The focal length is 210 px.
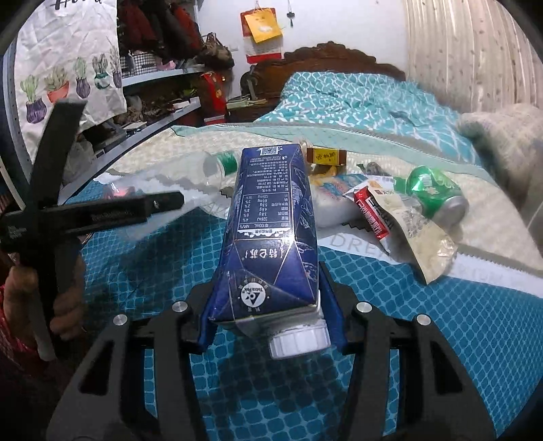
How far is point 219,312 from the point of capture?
7.5 centimetres

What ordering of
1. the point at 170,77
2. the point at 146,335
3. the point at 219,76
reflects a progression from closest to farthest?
1. the point at 146,335
2. the point at 170,77
3. the point at 219,76

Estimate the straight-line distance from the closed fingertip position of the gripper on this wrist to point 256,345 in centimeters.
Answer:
6.2

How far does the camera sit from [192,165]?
0.667 feet

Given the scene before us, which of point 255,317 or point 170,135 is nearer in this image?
point 255,317

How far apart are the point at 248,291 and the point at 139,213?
96 millimetres

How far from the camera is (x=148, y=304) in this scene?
0.556 ft

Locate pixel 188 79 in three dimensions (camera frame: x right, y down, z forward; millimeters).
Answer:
(-802, -1345, 1591)

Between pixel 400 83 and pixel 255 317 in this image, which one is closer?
pixel 255 317

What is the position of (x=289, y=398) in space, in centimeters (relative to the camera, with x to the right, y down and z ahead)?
(1.2, 12.3, 10.3)

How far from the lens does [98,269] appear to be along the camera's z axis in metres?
0.201

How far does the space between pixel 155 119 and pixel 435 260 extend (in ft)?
5.028

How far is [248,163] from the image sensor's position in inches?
5.08

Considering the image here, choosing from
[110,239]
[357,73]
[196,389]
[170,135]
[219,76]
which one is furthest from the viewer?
[219,76]

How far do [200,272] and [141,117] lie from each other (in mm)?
1422

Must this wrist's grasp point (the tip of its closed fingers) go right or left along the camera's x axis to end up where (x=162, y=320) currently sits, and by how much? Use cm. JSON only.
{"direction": "left", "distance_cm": 4.2}

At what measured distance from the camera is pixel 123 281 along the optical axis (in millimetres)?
189

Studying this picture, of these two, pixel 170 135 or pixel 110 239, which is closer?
pixel 110 239

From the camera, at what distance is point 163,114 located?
119.5 cm

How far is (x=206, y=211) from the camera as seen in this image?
27.7 cm

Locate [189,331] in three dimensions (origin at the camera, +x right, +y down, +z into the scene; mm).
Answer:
(-30, 42, 65)

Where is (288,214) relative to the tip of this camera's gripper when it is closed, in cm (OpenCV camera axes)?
(0.7, -3.8, -3.1)

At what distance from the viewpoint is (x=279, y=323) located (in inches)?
3.02

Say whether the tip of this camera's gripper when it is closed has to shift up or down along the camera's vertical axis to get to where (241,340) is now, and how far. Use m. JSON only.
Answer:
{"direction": "down", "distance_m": 0.058}

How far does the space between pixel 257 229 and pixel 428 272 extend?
0.179 meters

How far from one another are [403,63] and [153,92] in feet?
8.213

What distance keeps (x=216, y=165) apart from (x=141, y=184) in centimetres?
8.9
